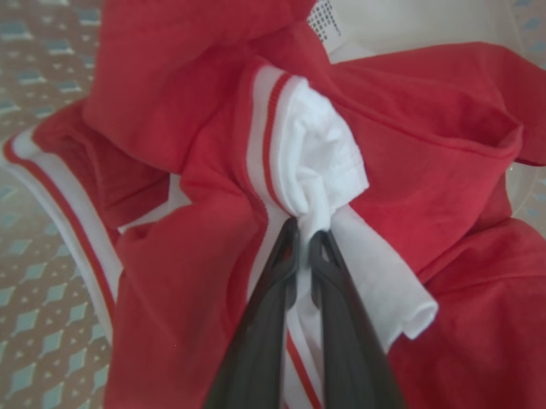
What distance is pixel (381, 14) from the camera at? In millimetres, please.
I'd say 149 mm.
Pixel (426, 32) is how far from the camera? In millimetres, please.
It's roughly 151 mm from the lens.
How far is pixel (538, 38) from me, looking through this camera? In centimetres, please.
Maybe 11.8 cm.
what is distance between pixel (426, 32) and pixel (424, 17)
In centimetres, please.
Around 0.8 cm.
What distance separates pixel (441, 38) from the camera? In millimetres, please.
Maybe 149 mm.
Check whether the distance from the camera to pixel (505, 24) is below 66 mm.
nope
